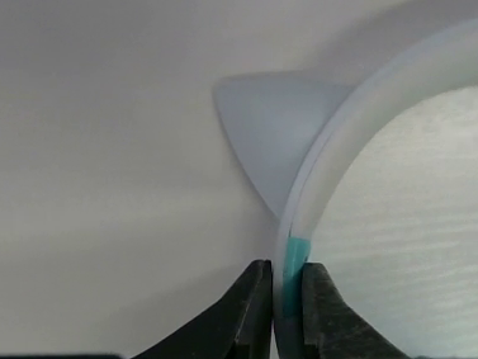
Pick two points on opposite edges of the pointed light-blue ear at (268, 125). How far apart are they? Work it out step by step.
True size ≈ 3.7 cm
Endpoints: (215, 95), (308, 148)
Size in the image = √((308 - 215)² + (148 - 95)²) = 107 px
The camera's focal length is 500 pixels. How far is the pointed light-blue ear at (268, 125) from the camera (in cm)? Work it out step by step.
Distance from the camera = focal length · true size / size in the image = 500 · 3.7 / 107 = 17.3 cm
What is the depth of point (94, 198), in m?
0.169
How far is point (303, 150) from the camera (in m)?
0.169
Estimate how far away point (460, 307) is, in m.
0.177
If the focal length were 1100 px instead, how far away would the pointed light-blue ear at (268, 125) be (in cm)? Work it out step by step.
Distance from the camera = focal length · true size / size in the image = 1100 · 3.7 / 107 = 38.0 cm
